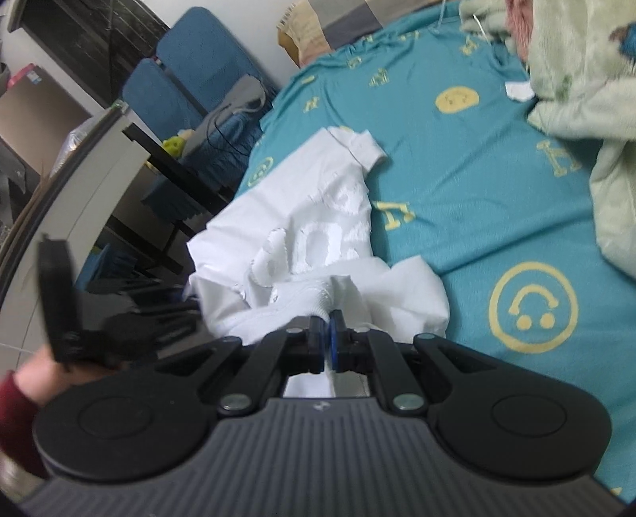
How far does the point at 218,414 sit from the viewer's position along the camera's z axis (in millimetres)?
52

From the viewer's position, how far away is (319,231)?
0.974ft

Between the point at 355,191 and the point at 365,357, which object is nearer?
the point at 365,357

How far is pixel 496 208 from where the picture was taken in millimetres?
240

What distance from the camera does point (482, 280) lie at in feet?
0.70

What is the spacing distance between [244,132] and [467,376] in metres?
1.10

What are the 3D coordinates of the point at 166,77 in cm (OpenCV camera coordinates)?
(-77.4, -83.3, 113.5)

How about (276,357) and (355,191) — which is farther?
(355,191)

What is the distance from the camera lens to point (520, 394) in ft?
0.17

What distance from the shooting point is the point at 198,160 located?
3.592 ft

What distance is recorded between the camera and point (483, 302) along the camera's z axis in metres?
0.20

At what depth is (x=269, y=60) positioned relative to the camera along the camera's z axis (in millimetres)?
1147

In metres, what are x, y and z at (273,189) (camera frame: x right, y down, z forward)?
(-0.074, -0.083, 0.424)

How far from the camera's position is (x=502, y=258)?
8.41 inches

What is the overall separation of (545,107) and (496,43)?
261 millimetres

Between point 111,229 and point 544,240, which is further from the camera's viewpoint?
point 111,229

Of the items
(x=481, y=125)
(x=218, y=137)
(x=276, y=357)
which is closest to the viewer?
(x=276, y=357)

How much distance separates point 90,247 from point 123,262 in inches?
44.38

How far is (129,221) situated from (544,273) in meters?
1.73

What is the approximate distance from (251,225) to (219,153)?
822 mm

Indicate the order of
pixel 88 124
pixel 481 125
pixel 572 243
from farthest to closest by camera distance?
1. pixel 88 124
2. pixel 481 125
3. pixel 572 243

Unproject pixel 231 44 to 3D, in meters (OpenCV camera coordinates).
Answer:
(-0.413, -0.910, 1.061)

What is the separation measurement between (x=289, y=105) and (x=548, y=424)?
795mm
